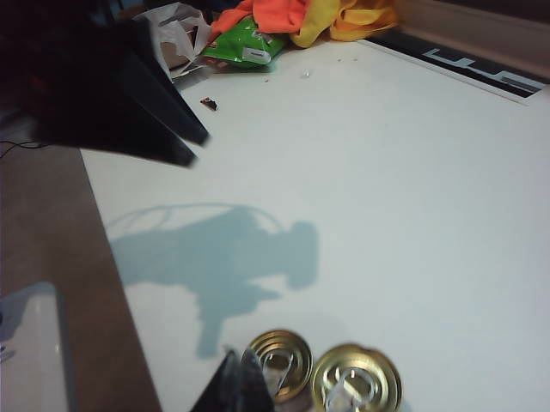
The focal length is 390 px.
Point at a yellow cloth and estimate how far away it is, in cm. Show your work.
Position in the image: (359, 17)
Opposite edges: (334, 20), (397, 20)
Span in the image = 397 − 334 = 63 px
Real span ≈ 12.1 cm
Distance = focal length × real span / span in the image = 390 × 12.1 / 63 = 74.9 cm
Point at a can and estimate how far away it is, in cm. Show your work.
Position in the image: (354, 378)
Opposite edges: (311, 377), (400, 377)
Span in the image = 400 − 311 = 89 px
Real span ≈ 5.3 cm
Distance = focal length × real span / span in the image = 390 × 5.3 / 89 = 23.2 cm
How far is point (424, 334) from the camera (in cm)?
32.1
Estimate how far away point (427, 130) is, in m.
0.517
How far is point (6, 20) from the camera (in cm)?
17.8
